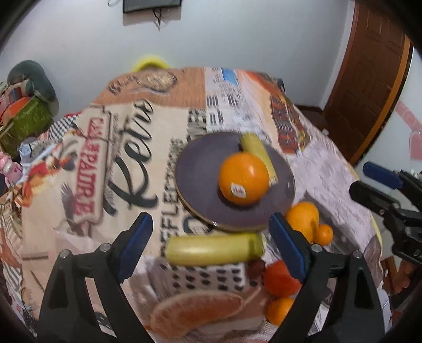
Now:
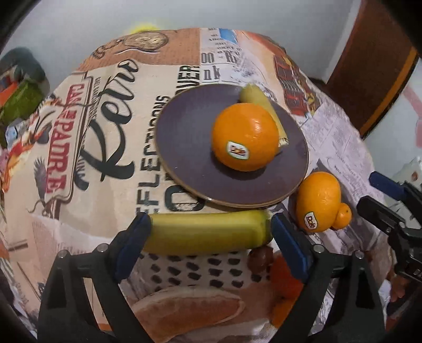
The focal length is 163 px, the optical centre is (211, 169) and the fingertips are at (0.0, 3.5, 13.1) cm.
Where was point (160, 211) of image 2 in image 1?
[180, 234]
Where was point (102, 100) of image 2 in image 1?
[124, 139]
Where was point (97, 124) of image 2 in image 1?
[122, 160]
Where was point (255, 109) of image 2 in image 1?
[250, 158]
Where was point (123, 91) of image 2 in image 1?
[142, 132]
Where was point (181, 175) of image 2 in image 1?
[195, 207]
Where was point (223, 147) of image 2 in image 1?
[227, 187]
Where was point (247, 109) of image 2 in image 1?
[245, 160]
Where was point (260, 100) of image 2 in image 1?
[256, 147]
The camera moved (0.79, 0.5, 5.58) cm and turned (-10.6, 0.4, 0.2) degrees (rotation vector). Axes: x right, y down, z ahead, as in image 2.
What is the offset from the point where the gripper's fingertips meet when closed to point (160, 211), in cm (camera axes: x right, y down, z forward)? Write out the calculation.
Match in image 1: (180, 234)
Lens distortion: small
Corrected for the turn = (180, 234) rotated by (10.6, -0.4, -0.2) degrees = (181, 201)
Parallax in x = 181 − 160 = 21 px
Pixels from centre = 181 − 211 = -30 px
Depth = (focal length × move right − pixels from centre × move ahead) / parallax = (163 × 0.79 − (-30) × 5.58) / 21 = (128.77 − (-167.4)) / 21 = 296.17 / 21 = 14.1 cm
Right of the camera ≈ -4.7 cm
Down from the camera ≈ 3.8 cm
Offset = (right, down, depth) − fingertips = (-4.7, 3.8, 14.1) − (0.0, 3.5, 13.1) = (-4.7, 0.3, 1.0) cm
Between the fingers? maybe
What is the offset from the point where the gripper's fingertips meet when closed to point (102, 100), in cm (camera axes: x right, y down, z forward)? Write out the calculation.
Match in image 1: (124, 139)
Lens distortion: too large to triangulate
Depth by eye ≈ 19.9 cm
Right of the camera ≈ -17.4 cm
Down from the camera ≈ -11.1 cm
Offset = (right, down, depth) − fingertips = (-17.4, -11.1, 19.9) − (0.0, 3.5, 13.1) = (-17.4, -14.6, 6.8) cm
Between the fingers? no
